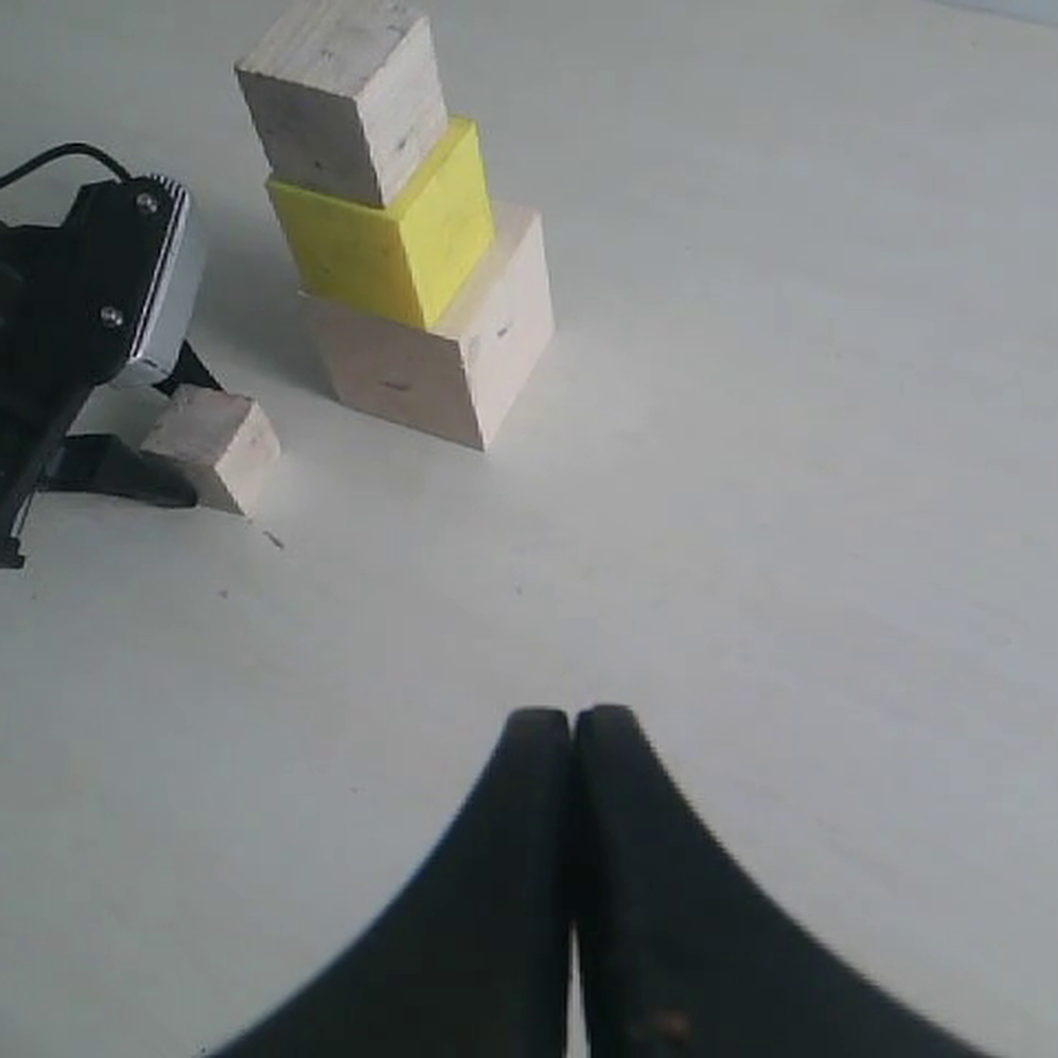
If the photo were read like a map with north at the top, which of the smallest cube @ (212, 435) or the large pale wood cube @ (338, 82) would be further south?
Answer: the smallest cube
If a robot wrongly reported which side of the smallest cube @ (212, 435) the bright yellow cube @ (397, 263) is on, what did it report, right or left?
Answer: left
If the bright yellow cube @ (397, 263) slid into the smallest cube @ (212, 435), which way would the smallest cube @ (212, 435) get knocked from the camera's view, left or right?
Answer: left
